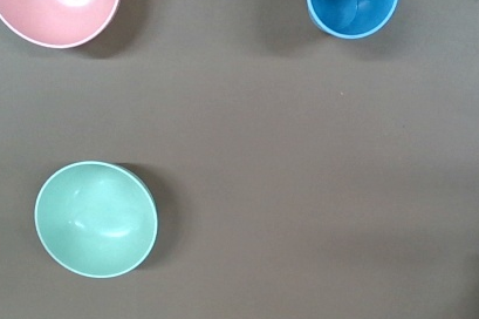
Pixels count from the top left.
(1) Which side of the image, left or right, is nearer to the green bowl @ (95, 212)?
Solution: left
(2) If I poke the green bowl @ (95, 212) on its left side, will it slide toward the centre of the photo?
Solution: yes
